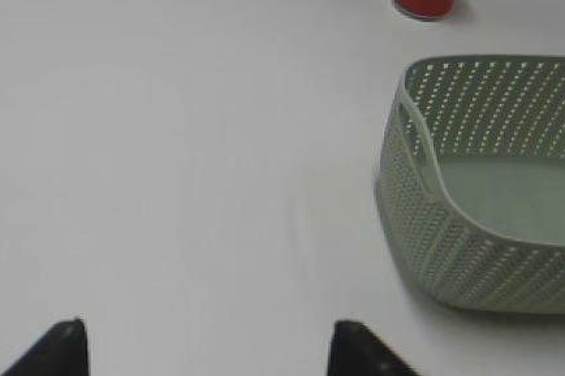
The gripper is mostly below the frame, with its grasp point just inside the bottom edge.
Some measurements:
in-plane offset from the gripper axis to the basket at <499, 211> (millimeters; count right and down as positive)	+198, +85
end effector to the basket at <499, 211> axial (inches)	11.9
